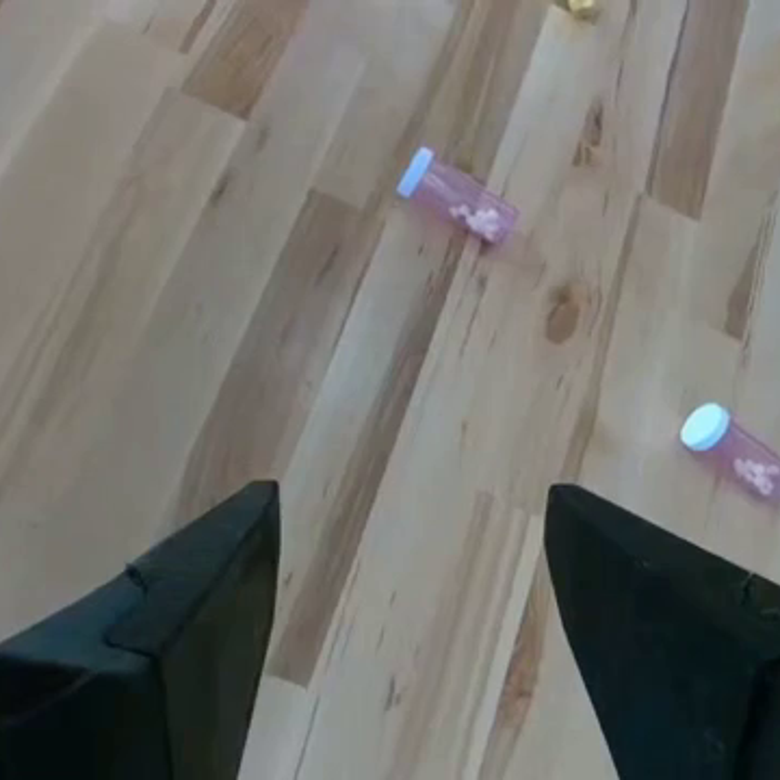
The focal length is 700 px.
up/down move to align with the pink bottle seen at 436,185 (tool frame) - up by 0.034 m
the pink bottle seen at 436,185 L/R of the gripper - right
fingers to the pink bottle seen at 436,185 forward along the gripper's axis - 0.288 m
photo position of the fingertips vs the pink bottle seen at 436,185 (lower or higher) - lower
